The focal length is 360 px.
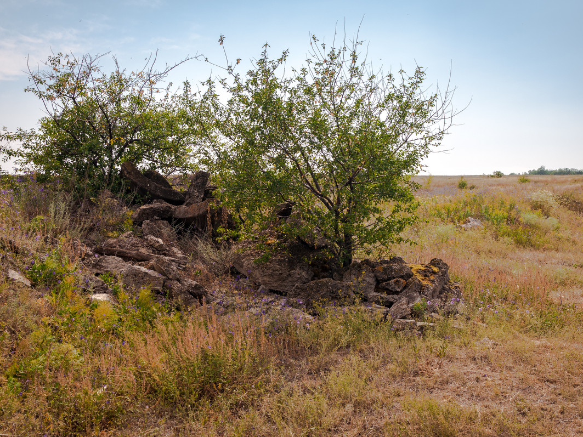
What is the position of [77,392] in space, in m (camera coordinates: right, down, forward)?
(-1.90, 1.55, 3.26)

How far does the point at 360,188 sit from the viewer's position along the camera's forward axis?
236 inches

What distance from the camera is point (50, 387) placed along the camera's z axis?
3254 millimetres

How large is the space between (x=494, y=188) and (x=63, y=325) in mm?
24711

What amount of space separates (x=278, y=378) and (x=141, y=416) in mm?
1345

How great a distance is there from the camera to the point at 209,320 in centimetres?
495

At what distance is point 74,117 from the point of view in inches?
346

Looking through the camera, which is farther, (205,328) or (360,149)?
(360,149)

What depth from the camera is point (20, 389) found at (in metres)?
3.28

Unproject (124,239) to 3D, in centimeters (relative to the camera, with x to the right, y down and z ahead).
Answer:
(-302, 38, 660)

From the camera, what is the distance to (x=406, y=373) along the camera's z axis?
3.90m

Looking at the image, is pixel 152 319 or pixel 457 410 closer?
pixel 457 410

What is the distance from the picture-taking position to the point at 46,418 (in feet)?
9.86

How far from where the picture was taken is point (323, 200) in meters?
6.51

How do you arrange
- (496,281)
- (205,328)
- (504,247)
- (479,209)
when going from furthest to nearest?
(479,209)
(504,247)
(496,281)
(205,328)

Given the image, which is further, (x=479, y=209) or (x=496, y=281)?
(x=479, y=209)

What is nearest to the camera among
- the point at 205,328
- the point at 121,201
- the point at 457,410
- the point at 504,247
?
the point at 457,410

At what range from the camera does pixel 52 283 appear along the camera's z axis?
512 cm

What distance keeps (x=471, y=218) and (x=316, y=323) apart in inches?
489

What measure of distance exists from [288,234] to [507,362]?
144 inches

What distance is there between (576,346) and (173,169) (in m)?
9.41

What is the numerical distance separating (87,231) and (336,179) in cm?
504

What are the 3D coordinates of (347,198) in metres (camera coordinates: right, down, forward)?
(0.99, -0.34, 6.21)
